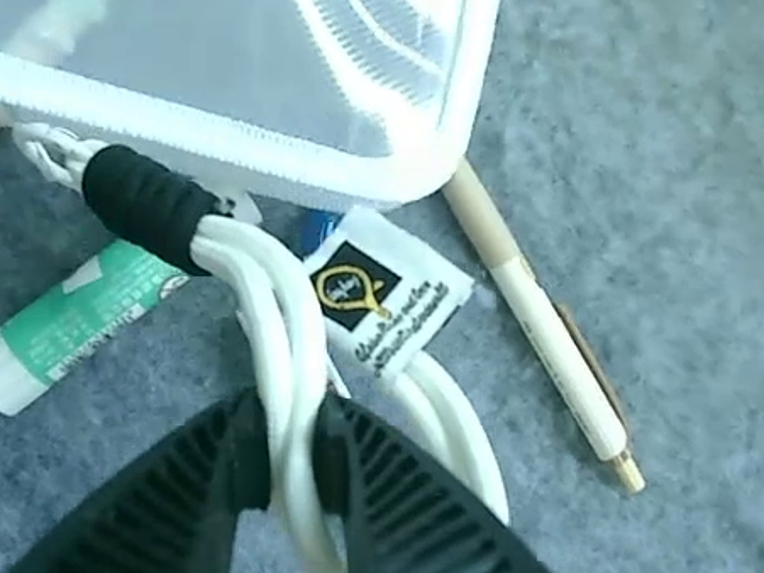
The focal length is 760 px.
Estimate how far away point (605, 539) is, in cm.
22.7
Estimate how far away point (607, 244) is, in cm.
23.4
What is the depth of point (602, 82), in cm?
23.7
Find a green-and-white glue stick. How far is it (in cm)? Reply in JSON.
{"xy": [33, 351], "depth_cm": 18.5}
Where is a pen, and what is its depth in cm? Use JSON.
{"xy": [551, 331], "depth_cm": 21.8}
